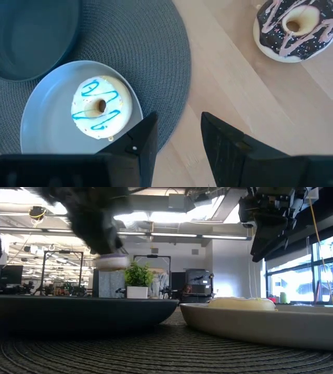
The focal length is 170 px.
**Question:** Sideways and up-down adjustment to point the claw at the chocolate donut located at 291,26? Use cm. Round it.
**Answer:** The horizontal and vertical correction to target the chocolate donut located at 291,26 is 14 cm right and 6 cm up.

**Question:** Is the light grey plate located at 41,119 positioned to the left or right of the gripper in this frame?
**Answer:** In this image, the light grey plate located at 41,119 sits on the gripper's left.

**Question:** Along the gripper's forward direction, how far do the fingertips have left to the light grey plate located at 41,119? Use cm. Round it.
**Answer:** Looking down the gripper's axis, the fingertips are behind the light grey plate located at 41,119 by 14 cm.

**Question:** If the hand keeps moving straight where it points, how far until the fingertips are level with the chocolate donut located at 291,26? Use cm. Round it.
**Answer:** The axial distance from the jaws to the chocolate donut located at 291,26 is 12 cm.

